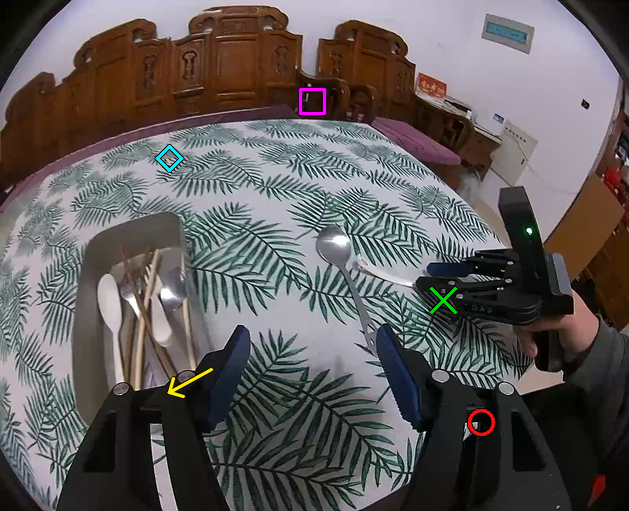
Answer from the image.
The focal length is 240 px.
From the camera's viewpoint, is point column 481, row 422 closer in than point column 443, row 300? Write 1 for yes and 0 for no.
1

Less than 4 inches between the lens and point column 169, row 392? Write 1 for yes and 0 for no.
1

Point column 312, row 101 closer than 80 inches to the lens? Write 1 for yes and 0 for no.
1

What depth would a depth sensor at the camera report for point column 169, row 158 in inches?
16.0 inches

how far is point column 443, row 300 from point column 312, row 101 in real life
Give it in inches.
40.7 inches

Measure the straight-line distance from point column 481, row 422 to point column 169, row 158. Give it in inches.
22.9 inches

